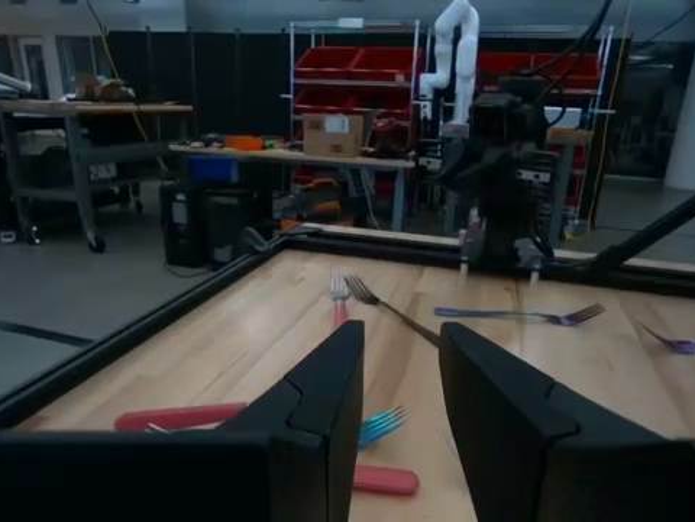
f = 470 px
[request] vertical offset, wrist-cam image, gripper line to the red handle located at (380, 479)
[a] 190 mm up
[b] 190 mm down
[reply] b
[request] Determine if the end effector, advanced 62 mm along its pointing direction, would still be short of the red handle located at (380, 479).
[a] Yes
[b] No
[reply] a
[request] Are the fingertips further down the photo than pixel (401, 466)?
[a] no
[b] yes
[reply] a
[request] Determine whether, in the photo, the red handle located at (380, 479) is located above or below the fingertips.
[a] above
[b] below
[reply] b
